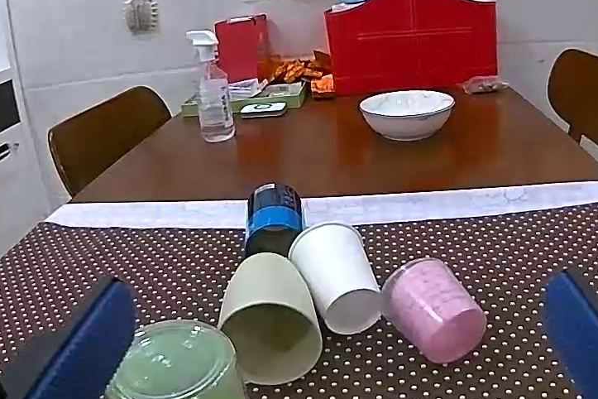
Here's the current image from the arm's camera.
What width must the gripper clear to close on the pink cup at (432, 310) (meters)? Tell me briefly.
Measured across, the pink cup at (432, 310) comes to 0.061 metres.
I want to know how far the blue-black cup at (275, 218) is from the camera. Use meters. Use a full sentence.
The blue-black cup at (275, 218) is at a depth of 0.502 metres.
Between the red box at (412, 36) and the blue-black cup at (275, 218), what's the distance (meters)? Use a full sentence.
The straight-line distance between the red box and the blue-black cup at (275, 218) is 0.777 metres.
